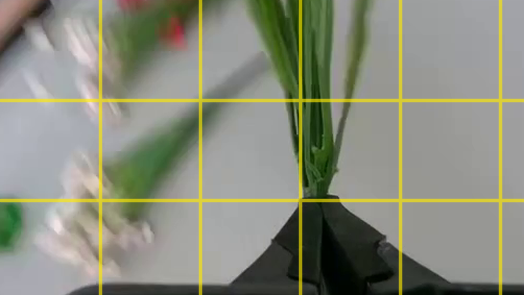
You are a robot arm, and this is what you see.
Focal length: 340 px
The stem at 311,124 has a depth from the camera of 11.1 centimeters.
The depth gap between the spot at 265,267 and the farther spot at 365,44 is 21.1 centimeters.
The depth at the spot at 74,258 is 34.7 centimeters.
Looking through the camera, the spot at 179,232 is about 30.1 centimeters away.
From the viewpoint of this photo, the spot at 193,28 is 37.2 centimeters away.
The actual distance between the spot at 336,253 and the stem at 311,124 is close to 4.7 centimeters.
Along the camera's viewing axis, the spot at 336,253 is 7.7 centimeters out.
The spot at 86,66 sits 42.9 centimeters from the camera.
